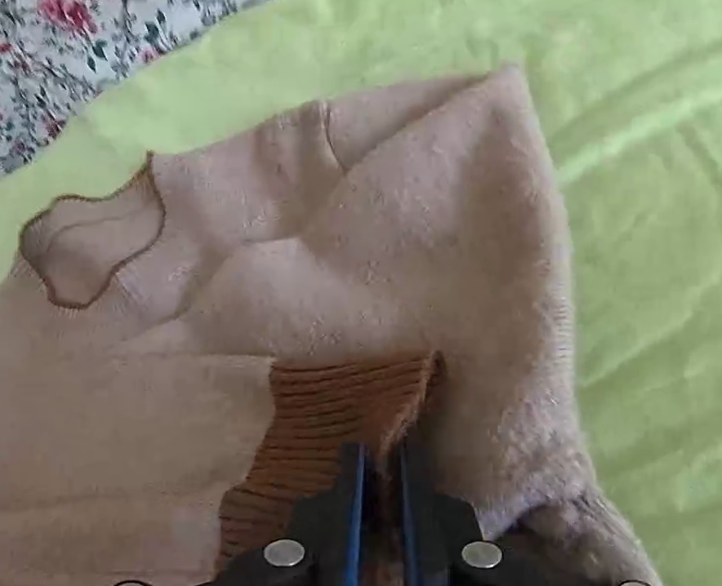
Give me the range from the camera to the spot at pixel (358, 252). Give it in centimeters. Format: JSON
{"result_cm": 17.5}
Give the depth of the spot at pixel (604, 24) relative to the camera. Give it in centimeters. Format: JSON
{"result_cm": 18.1}
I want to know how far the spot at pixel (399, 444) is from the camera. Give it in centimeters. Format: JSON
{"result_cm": 11.3}
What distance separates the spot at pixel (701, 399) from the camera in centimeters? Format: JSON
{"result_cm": 10.5}
